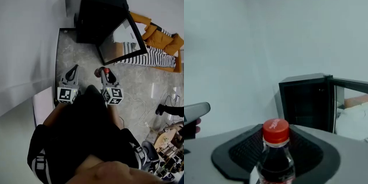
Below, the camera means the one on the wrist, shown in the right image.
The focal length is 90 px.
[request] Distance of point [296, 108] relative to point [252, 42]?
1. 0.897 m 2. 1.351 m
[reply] 1. 0.897 m
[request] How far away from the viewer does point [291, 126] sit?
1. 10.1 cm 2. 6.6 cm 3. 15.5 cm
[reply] 1. 10.1 cm
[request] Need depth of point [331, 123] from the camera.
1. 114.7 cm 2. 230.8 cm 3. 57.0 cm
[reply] 3. 57.0 cm
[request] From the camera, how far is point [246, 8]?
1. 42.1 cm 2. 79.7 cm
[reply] 2. 79.7 cm
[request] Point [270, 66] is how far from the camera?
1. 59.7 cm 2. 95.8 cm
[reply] 2. 95.8 cm
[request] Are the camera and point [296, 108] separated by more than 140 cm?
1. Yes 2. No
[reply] 2. No
